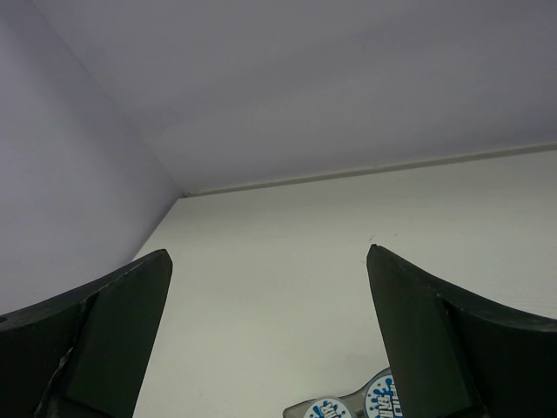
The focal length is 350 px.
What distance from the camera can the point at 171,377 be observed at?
0.588m

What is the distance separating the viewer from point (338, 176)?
81.2 cm

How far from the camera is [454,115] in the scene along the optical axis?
0.637 m

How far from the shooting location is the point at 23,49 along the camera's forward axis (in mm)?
720

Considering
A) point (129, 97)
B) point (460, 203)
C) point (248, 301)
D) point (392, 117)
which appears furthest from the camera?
point (129, 97)

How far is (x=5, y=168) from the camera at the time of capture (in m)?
0.690

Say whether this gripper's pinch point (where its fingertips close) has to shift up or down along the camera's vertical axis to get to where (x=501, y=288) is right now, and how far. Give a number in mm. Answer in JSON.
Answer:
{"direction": "down", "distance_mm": 83}

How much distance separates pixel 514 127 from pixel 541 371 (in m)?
0.702

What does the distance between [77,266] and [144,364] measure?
31.65 inches

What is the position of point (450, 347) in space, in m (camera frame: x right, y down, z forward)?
(0.039, 0.031, 0.077)

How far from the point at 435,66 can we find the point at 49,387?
0.668 meters

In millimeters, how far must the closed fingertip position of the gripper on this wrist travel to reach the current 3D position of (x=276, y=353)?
433

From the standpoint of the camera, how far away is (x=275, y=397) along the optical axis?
0.483 meters

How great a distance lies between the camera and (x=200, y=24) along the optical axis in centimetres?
67.0

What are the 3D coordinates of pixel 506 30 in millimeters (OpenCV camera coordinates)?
(342, -274, 512)

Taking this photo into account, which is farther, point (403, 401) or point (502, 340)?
point (403, 401)

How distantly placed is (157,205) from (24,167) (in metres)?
0.336

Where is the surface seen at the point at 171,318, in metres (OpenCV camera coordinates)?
(-0.223, 0.217, 0.699)

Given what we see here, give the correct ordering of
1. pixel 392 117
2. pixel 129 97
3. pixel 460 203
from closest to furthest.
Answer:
1. pixel 460 203
2. pixel 392 117
3. pixel 129 97

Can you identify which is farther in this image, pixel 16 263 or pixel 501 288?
pixel 16 263

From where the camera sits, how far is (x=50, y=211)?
75.4 cm

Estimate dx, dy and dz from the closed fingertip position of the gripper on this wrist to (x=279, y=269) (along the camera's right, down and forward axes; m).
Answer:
(0.004, 0.092, 0.514)

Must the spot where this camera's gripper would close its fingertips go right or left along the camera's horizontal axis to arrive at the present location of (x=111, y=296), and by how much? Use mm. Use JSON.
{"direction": "left", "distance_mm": 43}

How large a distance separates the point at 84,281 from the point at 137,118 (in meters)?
0.436

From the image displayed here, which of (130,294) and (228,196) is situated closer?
(130,294)

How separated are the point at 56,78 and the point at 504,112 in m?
0.927

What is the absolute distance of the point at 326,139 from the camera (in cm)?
77.6
